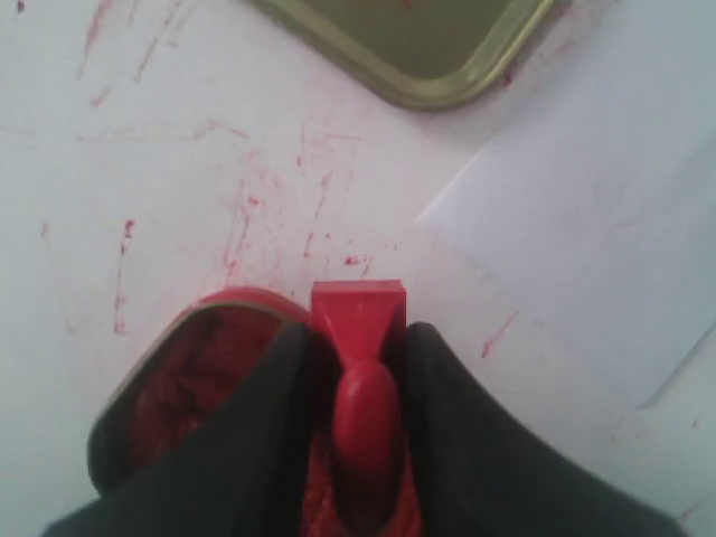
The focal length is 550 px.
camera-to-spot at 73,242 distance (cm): 18
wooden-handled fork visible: false
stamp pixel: 358,305
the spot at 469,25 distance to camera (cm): 17
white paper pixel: 593,235
